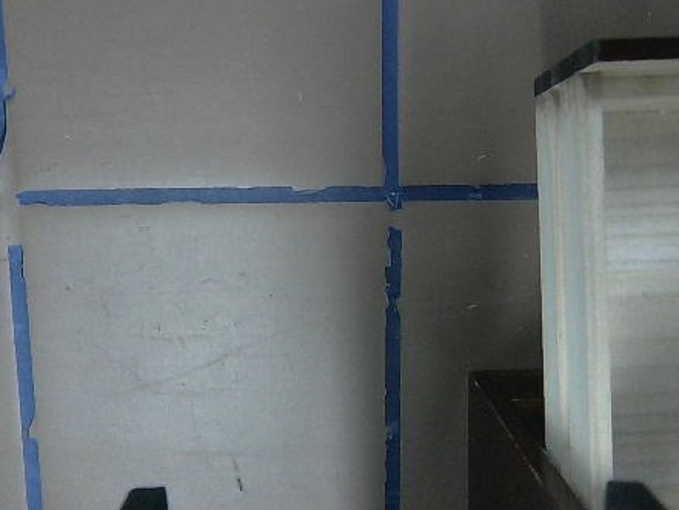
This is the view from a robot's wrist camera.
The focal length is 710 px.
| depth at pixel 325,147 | 44.6 cm |
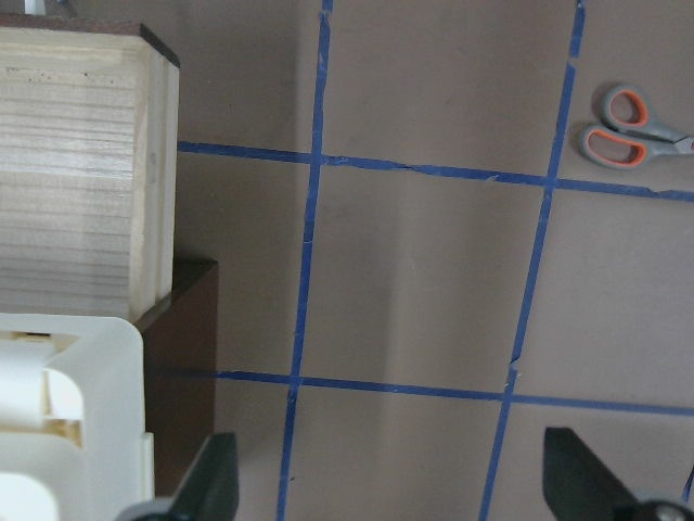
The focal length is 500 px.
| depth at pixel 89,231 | 39.0 cm |
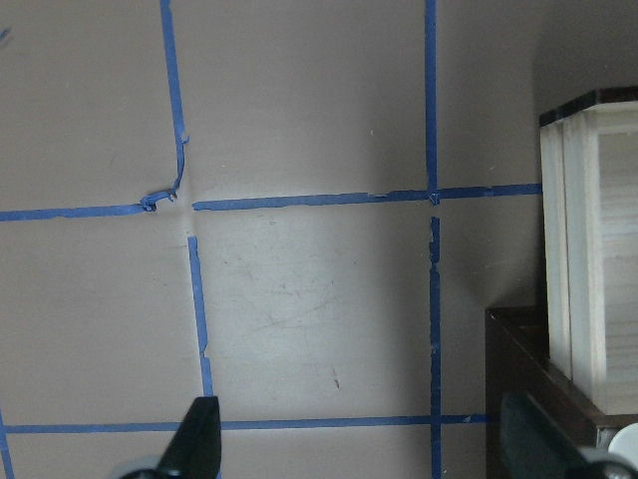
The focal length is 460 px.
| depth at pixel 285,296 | 47.1 cm |
